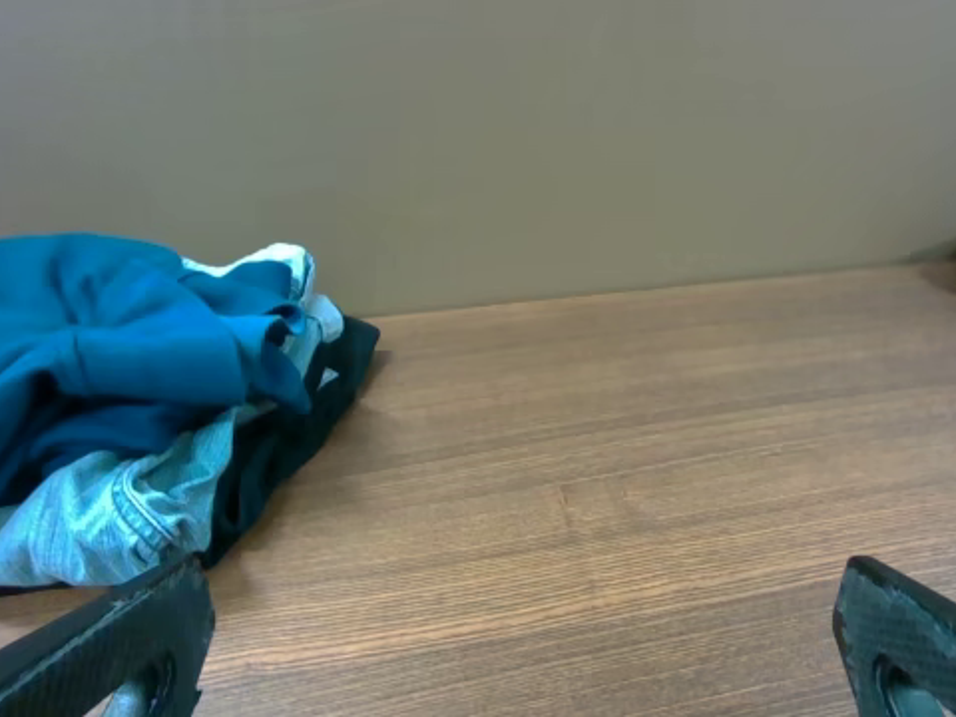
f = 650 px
### Do I correct left or right to get aligned with the blue garment @ (86,347)?
Options: left | right
left

### Would you say the black garment @ (277,441) is left or right of the gripper?
Options: right | left
left

### How far is the blue garment @ (86,347) in front of your fingers, counting only the gripper's forward direction?
Options: 19.8 cm | 37.0 cm
19.8 cm

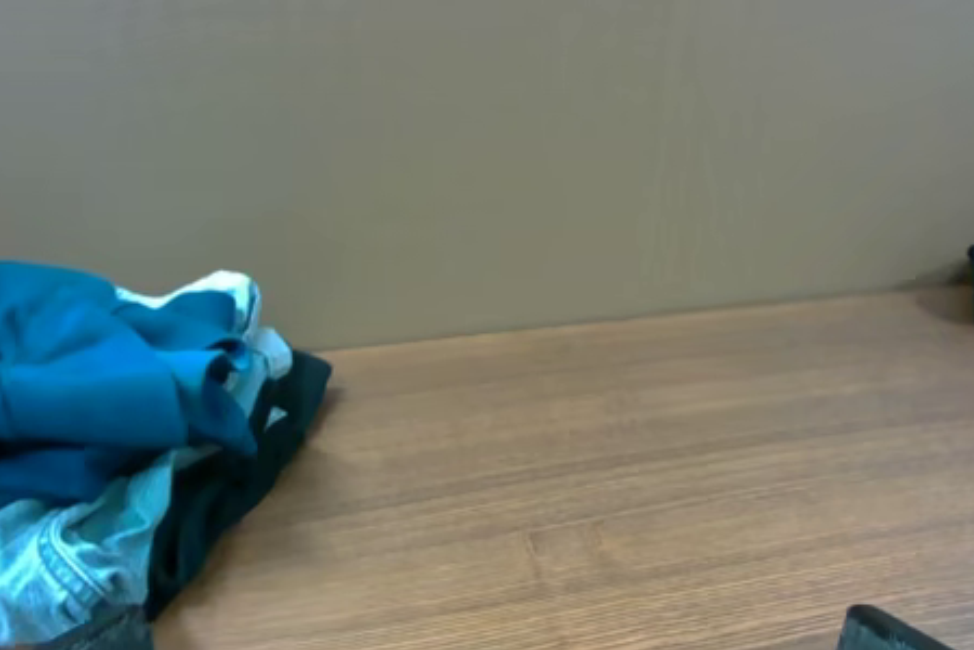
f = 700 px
### Do I correct left or right to get aligned with the black garment @ (224,484)?
Options: left | right
left

### Would you say the blue garment @ (7,382) is left or right of the gripper?
Options: left | right
left

### How far is the blue garment @ (7,382) in front of your fingers, counting only the gripper's forward direction?
Options: 9.7 cm | 82.4 cm | 19.7 cm | 40.3 cm
19.7 cm

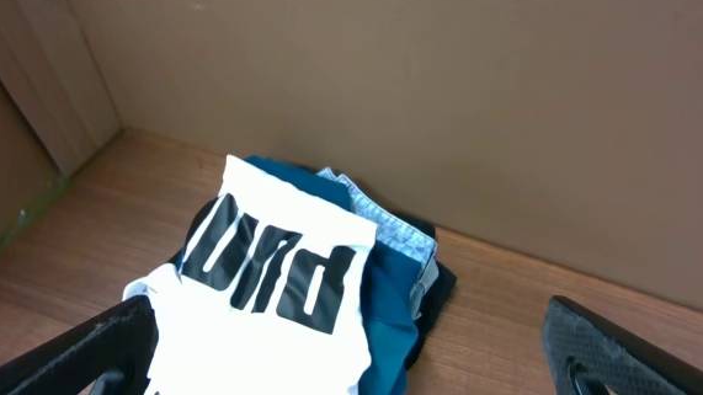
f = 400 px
### Do I correct left or right to get aligned with the white garment @ (230,351)?
Options: right | left
left

### Would you say the blue garment @ (392,271) is left or right of the gripper?
Options: right | left
right

### How far is the white garment @ (230,351) in front of your fingers, counting only the gripper's forward direction?
Options: 29.1 cm | 15.0 cm
15.0 cm

